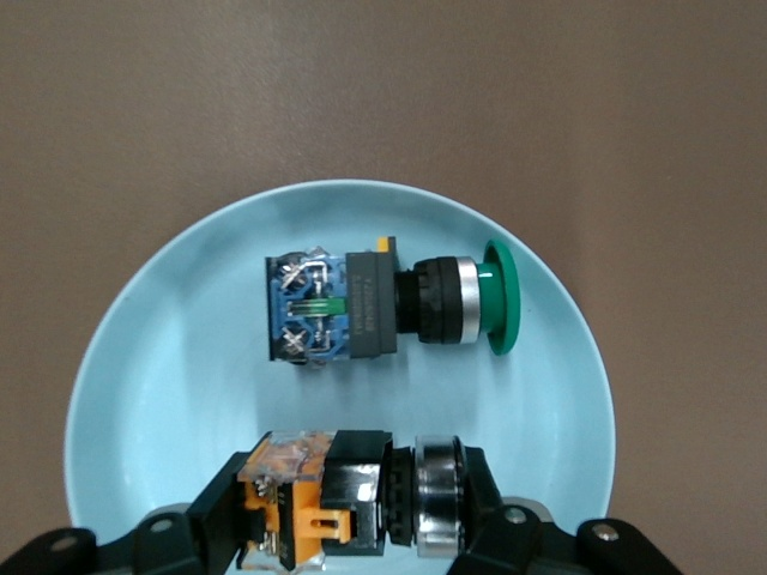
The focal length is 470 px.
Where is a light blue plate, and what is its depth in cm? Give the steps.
Position in the image: (180, 389)
Edges: (82, 364), (598, 352)
Apparent size = √((598 − 82)² + (364 − 352)²) = 516 px
Real size ≈ 16.9 cm
Depth = focal length × real size ÷ apparent size = 470 × 16.9 ÷ 516 = 15.4 cm
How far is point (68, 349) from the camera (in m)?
0.168
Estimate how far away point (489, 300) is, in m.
0.146
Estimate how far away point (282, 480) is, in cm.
12.9
